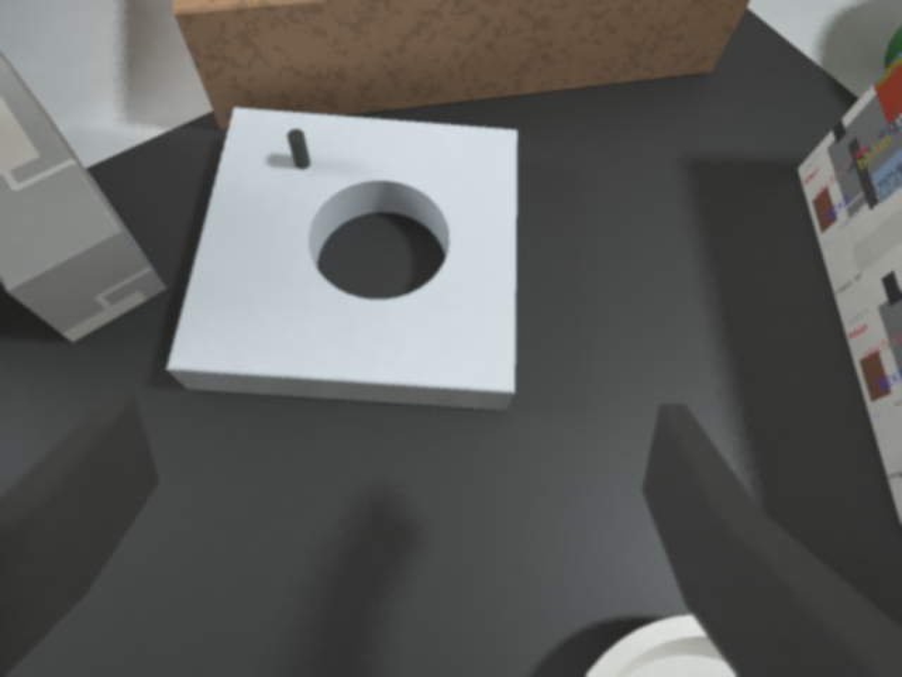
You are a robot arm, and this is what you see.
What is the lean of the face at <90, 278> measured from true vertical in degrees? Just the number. 0
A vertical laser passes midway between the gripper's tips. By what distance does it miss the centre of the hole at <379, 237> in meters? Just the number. 0.08
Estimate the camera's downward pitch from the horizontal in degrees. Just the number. 66
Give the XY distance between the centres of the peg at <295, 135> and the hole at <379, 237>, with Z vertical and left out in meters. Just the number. 0.04
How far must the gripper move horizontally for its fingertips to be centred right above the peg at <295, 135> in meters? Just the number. 0.11
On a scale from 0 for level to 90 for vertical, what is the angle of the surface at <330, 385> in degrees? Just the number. 89
